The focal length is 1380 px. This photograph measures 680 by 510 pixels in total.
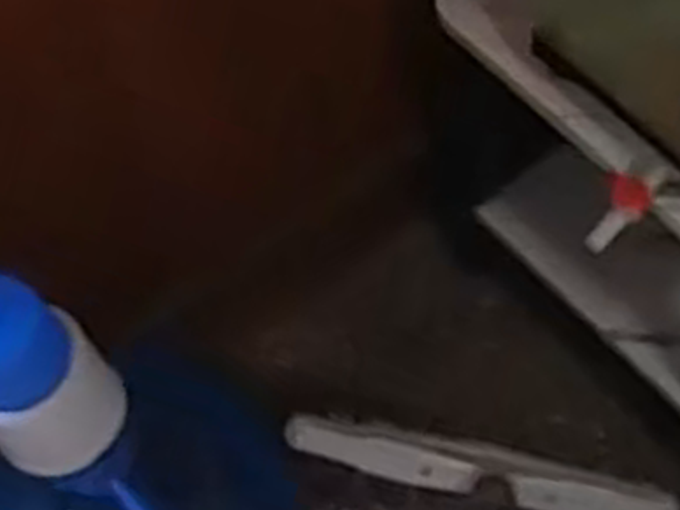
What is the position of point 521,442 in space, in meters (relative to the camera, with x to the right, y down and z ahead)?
(0.216, 0.223, 1.629)

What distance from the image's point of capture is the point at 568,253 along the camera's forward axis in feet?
4.848

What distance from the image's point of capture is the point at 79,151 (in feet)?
4.220

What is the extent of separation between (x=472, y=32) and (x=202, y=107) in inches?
11.22

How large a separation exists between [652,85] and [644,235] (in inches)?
10.83

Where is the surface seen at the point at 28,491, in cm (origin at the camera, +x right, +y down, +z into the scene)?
(-24.7, 18.8, 109.6)

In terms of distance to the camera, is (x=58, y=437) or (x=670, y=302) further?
(x=670, y=302)

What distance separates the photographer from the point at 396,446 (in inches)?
46.23

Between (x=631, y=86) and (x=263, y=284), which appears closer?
(x=631, y=86)

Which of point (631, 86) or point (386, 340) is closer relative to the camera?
point (631, 86)

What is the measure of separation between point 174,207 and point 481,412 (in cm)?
49.0

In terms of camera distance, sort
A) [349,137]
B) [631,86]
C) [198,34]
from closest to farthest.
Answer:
[631,86]
[198,34]
[349,137]

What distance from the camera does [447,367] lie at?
5.545ft

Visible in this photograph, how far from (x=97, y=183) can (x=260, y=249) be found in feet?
0.784

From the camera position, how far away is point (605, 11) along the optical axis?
118.4 cm

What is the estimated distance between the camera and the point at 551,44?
3.972 feet

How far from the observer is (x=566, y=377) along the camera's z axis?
1630 mm

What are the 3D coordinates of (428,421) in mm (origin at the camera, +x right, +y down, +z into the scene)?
(109, 205, 1688)

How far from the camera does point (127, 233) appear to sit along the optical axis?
1373mm

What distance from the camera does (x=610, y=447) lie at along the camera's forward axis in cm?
158.3

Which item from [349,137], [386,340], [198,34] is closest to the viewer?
[198,34]

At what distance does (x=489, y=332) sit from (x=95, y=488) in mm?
767

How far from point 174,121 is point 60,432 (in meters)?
0.482
